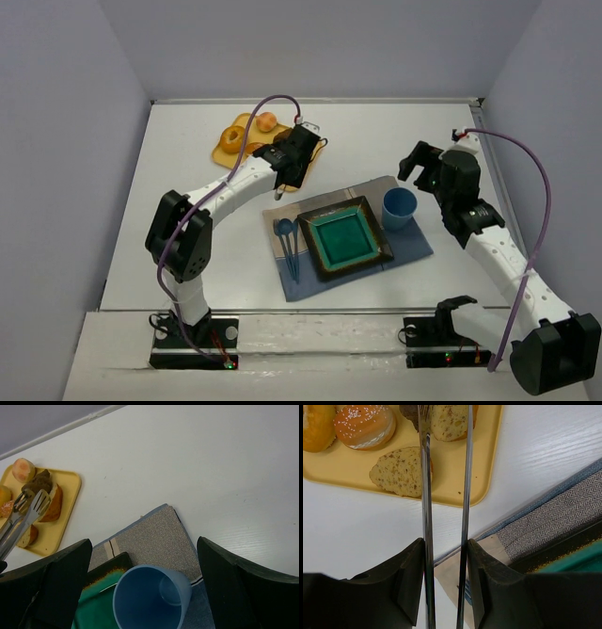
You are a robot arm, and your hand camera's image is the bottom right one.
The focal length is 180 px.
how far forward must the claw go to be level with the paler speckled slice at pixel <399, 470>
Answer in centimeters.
11.6cm.
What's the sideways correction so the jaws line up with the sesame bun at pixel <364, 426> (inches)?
Left by 3.9in.
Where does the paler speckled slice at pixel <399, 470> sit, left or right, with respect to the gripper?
Left.
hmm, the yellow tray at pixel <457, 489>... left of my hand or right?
Right.
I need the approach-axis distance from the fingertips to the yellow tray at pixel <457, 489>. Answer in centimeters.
10.4cm.
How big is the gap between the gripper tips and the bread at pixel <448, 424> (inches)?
5.3in.
